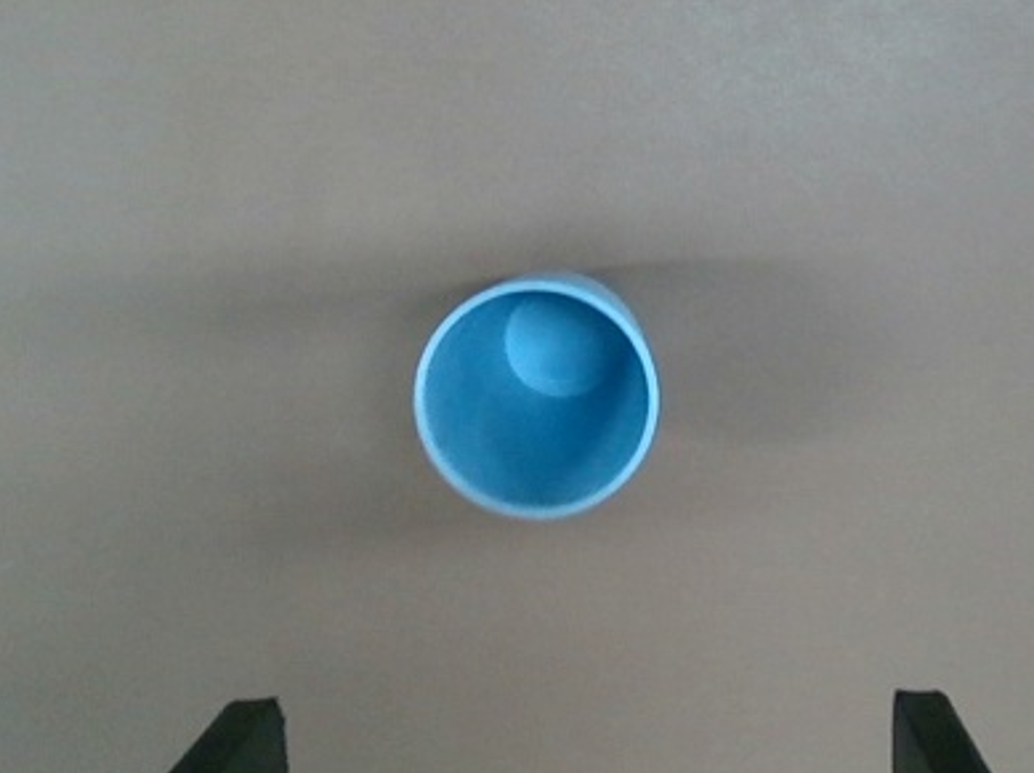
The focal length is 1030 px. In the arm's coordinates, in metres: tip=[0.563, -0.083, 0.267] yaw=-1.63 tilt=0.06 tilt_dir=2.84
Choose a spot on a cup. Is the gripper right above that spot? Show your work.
Cup: pixel (535, 381)
Going straight down, the gripper lands at: (627, 428)
Offset right in the picture ≈ -0.041 m
Offset up in the picture ≈ -0.002 m
Picture right, in the arm's axes = (cos(yaw), sin(yaw)) = (cos(-1.63), sin(-1.63)) = (-0.059, -0.998)
Picture up, in the arm's axes = (-sin(yaw), cos(yaw)) = (0.998, -0.059)
Move = offset right × picture right + offset up × picture up = -0.041 × (-0.059, -0.998) + (-0.002) × (0.998, -0.059) = (0.000, 0.041) m
New position = tip + move = (0.563, -0.083) + (0.000, 0.041) = (0.563, -0.042) m
Distance to move = √(0.000² + 0.041²) = 0.041 m
Lined up (within 0.02 m)? 0.041 ≥ 0.02, so no
